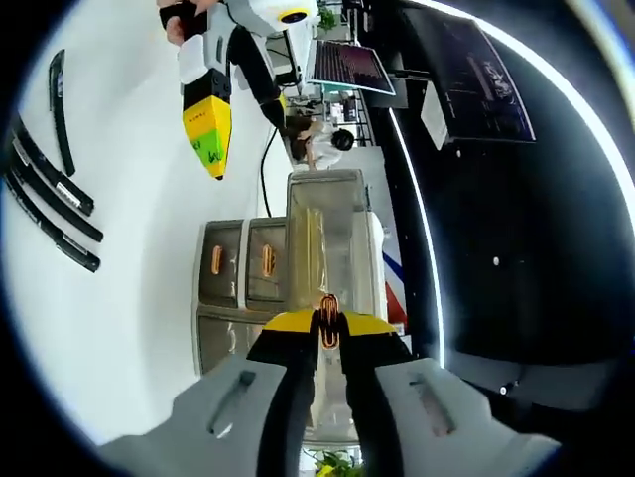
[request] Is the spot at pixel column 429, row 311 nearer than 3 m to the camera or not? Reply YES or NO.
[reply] NO
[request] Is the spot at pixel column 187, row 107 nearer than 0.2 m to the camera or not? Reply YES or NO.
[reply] YES
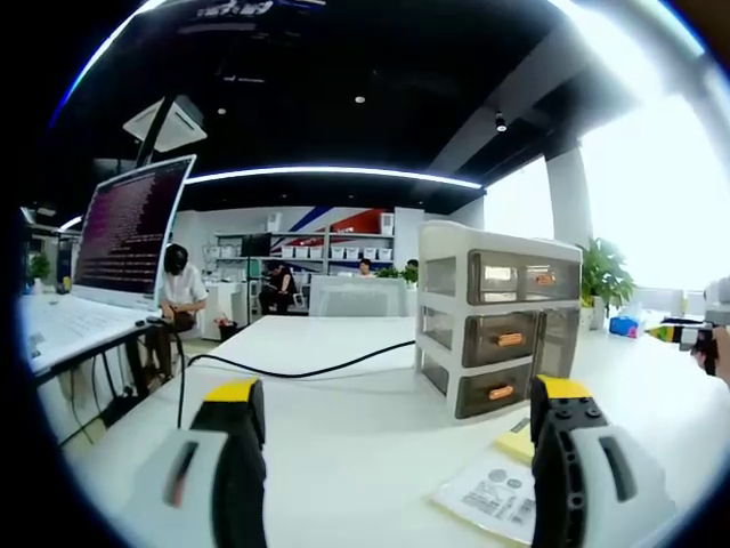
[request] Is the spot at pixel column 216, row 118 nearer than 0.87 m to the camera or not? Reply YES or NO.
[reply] NO
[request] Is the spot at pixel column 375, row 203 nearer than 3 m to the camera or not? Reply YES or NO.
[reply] NO
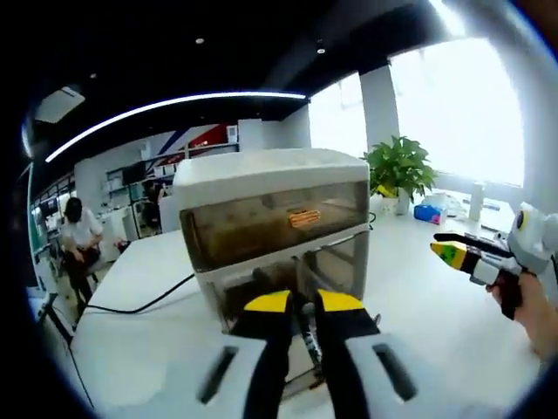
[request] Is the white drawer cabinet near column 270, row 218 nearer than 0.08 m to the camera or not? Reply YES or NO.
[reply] NO
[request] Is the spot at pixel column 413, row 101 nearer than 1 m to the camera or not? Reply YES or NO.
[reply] NO
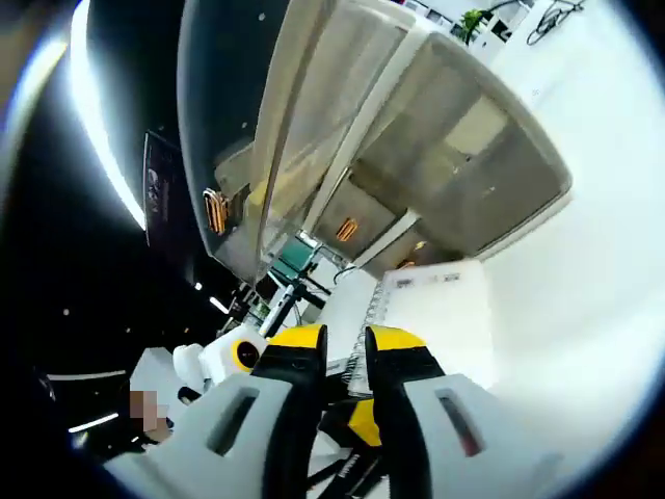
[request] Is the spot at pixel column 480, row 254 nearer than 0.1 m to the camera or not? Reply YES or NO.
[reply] NO
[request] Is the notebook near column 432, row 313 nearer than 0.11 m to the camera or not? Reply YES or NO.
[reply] NO
